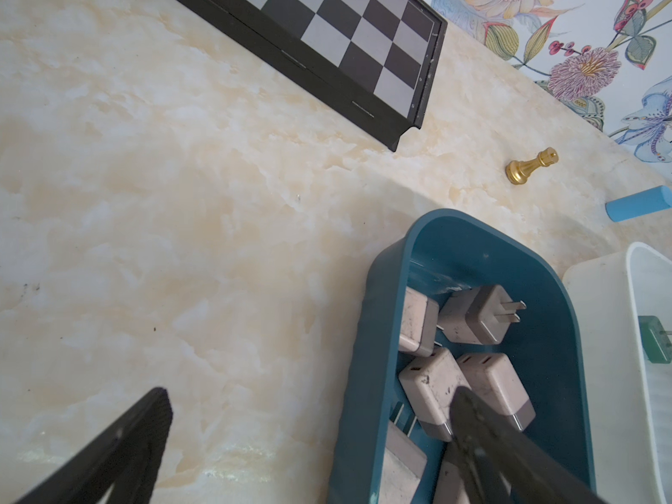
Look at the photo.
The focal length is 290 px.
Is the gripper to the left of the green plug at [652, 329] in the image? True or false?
true
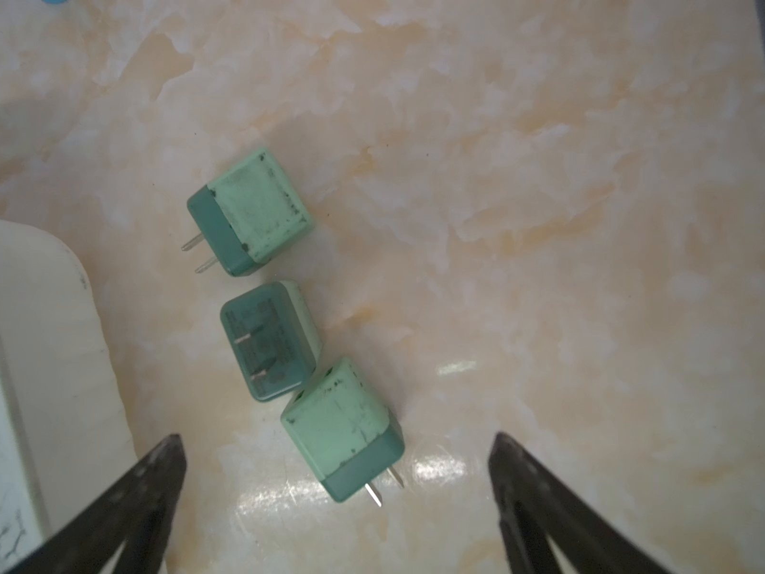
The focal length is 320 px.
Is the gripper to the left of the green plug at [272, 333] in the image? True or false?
false
